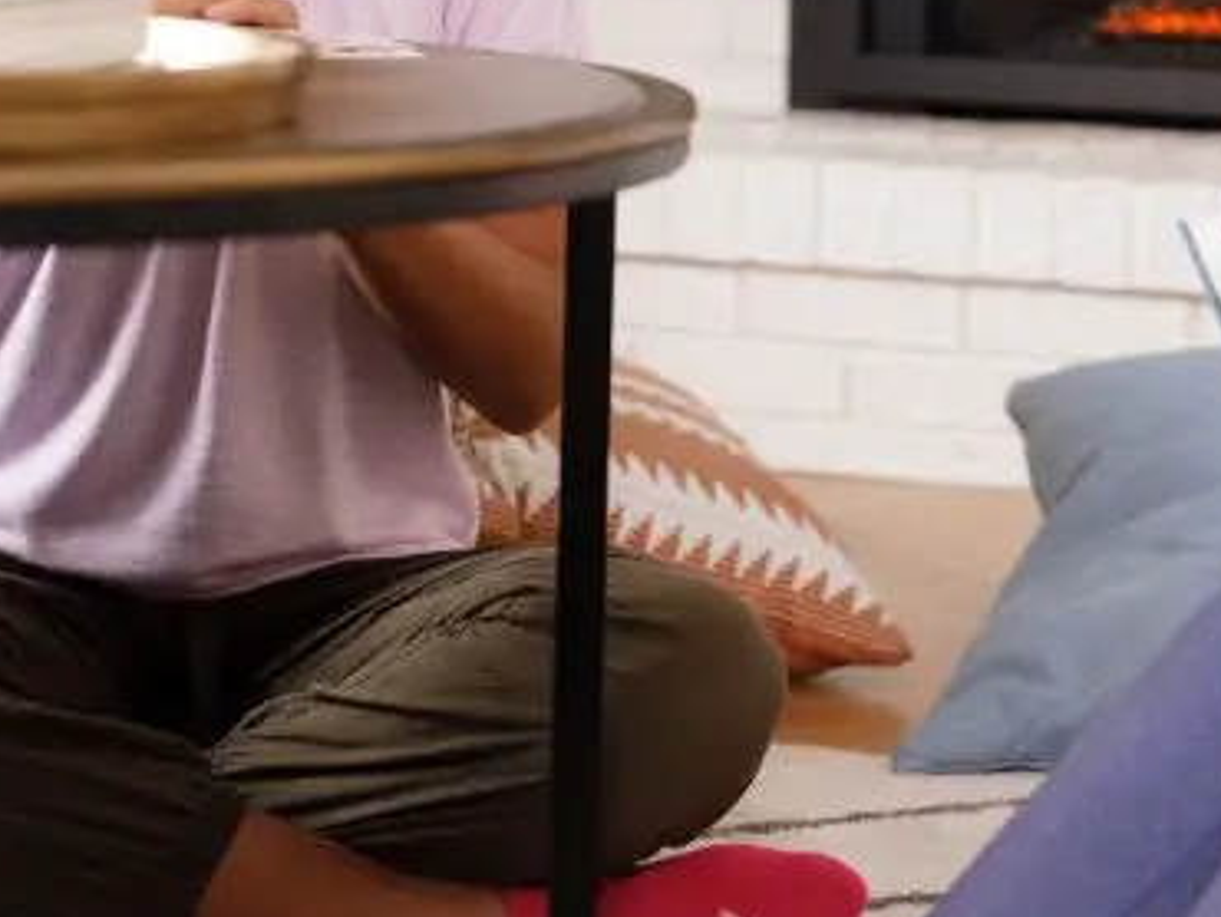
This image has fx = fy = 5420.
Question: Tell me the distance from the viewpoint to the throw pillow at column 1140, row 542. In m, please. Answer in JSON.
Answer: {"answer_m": 3.49}

